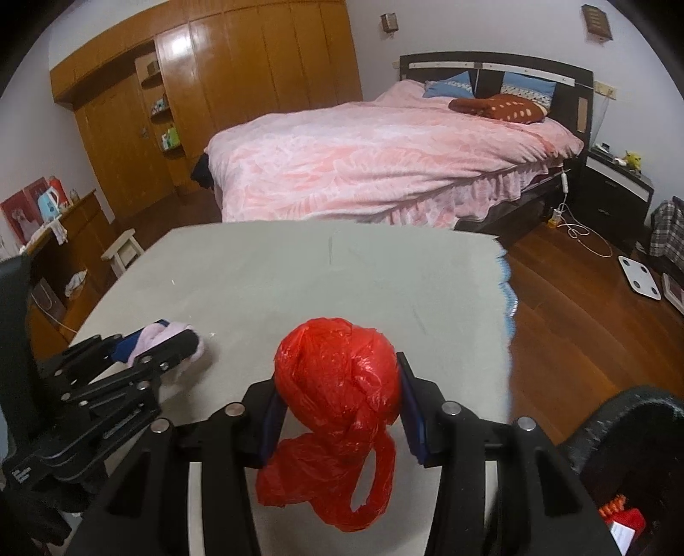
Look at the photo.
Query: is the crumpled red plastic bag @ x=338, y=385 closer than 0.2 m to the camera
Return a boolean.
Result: True
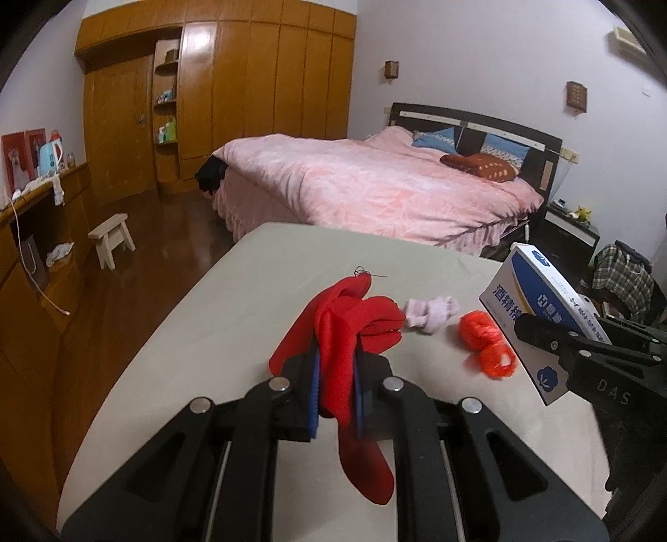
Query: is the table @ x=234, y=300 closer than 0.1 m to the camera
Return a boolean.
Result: False
